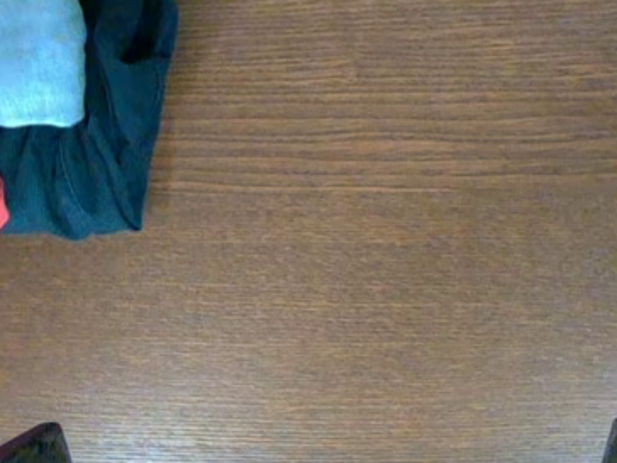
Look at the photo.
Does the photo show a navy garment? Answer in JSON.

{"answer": true}

